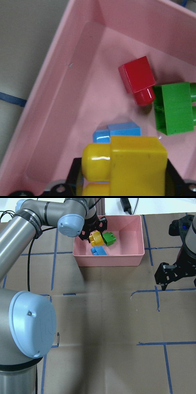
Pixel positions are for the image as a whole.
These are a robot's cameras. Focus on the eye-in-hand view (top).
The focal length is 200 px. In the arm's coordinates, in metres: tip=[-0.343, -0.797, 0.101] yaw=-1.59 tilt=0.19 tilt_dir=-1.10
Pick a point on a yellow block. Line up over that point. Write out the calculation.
Yellow block: pixel (126, 164)
Going straight down, the gripper lands at: (123, 165)
Offset right in the picture: about -0.006 m
Offset up in the picture: about 0.014 m
Picture right, in the arm's axes = (cos(yaw), sin(yaw)) = (cos(-1.59), sin(-1.59)) = (-0.019, -1.000)
Picture up, in the arm's axes = (-sin(yaw), cos(yaw)) = (1.000, -0.019)
Move = offset right * picture right + offset up * picture up = -0.006 * (-0.019, -1.000) + 0.014 * (1.000, -0.019) = (0.014, 0.006) m
Goal = tip + move = (-0.343, -0.797) + (0.014, 0.006) = (-0.329, -0.791) m
Distance to move = sqrt(0.014^2 + 0.006^2) = 0.015 m
Already lined up (within 0.02 m)? 0.015 < 0.02, so yes
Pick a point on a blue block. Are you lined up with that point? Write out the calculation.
Blue block: pixel (117, 132)
Going straight down, the gripper lands at: (123, 165)
Offset right in the picture: about 0.011 m (as if seen from straight overhead; perspective puts the point's pixel left of the landing spot)
Offset up in the picture: about 0.012 m
Picture right, in the arm's axes = (cos(yaw), sin(yaw)) = (cos(-1.59), sin(-1.59)) = (-0.019, -1.000)
Picture up, in the arm's axes = (-sin(yaw), cos(yaw)) = (1.000, -0.019)
Move = offset right * picture right + offset up * picture up = 0.011 * (-0.019, -1.000) + 0.012 * (1.000, -0.019) = (0.012, -0.011) m
Goal = tip + move = (-0.343, -0.797) + (0.012, -0.011) = (-0.331, -0.808) m
Distance to move = sqrt(0.012^2 + (-0.011)^2) = 0.016 m
Lined up (within 0.02 m)? 0.016 < 0.02, so yes
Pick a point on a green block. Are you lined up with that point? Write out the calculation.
Green block: pixel (176, 108)
Going straight down, the gripper lands at: (123, 165)
Offset right in the picture: about 0.084 m
Offset up in the picture: about 0.040 m
Picture right, in the arm's axes = (cos(yaw), sin(yaw)) = (cos(-1.59), sin(-1.59)) = (-0.019, -1.000)
Picture up, in the arm's axes = (-sin(yaw), cos(yaw)) = (1.000, -0.019)
Move = offset right * picture right + offset up * picture up = 0.084 * (-0.019, -1.000) + 0.040 * (1.000, -0.019) = (0.038, -0.085) m
Goal = tip + move = (-0.343, -0.797) + (0.038, -0.085) = (-0.305, -0.882) m
Distance to move = sqrt(0.038^2 + (-0.085)^2) = 0.093 m
Lined up (within 0.02 m)? 0.093 >= 0.02, so no
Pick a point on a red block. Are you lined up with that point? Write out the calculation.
Red block: pixel (137, 78)
Going straight down, the gripper lands at: (123, 165)
Offset right in the picture: about 0.036 m
Offset up in the picture: about 0.077 m
Picture right, in the arm's axes = (cos(yaw), sin(yaw)) = (cos(-1.59), sin(-1.59)) = (-0.019, -1.000)
Picture up, in the arm's axes = (-sin(yaw), cos(yaw)) = (1.000, -0.019)
Move = offset right * picture right + offset up * picture up = 0.036 * (-0.019, -1.000) + 0.077 * (1.000, -0.019) = (0.076, -0.037) m
Goal = tip + move = (-0.343, -0.797) + (0.076, -0.037) = (-0.267, -0.834) m
Distance to move = sqrt(0.076^2 + (-0.037)^2) = 0.085 m
Lined up (within 0.02 m)? 0.085 >= 0.02, so no
